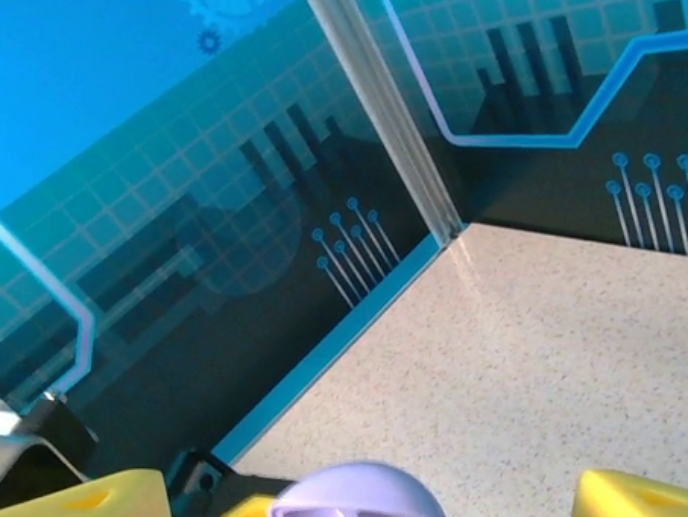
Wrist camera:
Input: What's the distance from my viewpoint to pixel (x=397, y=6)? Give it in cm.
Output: 76.4 cm.
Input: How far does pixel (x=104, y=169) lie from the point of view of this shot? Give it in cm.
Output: Depth: 70.5 cm.
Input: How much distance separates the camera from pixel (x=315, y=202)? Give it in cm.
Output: Roughly 86.8 cm from the viewpoint.
